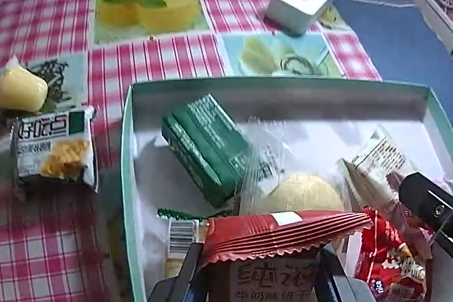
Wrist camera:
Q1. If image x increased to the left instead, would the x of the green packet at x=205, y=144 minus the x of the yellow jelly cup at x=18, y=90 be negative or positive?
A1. Negative

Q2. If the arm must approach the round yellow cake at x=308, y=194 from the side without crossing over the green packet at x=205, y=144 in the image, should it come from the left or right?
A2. Right

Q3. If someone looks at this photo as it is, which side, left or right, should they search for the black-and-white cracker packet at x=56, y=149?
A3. Left

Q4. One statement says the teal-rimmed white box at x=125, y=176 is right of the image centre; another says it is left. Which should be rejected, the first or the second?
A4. The first

